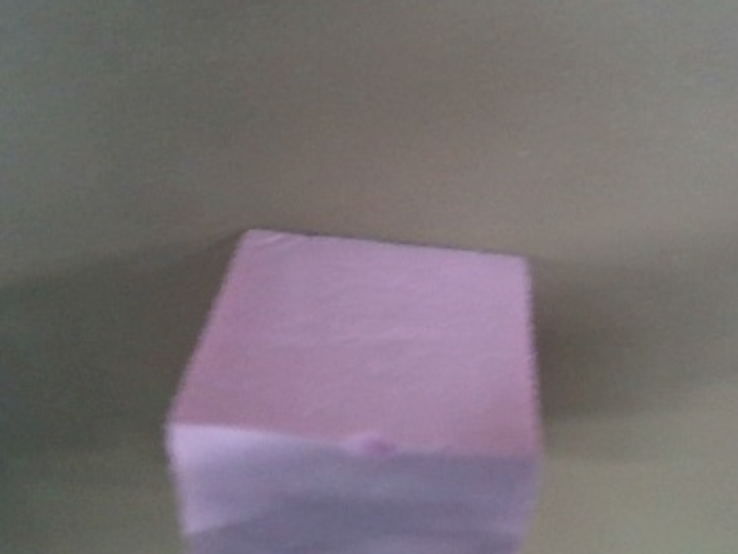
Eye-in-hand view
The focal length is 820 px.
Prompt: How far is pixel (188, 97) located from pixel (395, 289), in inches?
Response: ~2.2in

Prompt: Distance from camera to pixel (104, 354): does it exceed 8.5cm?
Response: Yes

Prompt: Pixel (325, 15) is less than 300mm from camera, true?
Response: Yes

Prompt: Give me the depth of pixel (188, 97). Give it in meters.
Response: ~0.165m

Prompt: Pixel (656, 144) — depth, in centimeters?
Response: ~15.9cm

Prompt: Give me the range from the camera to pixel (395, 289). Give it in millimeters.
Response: ~169mm

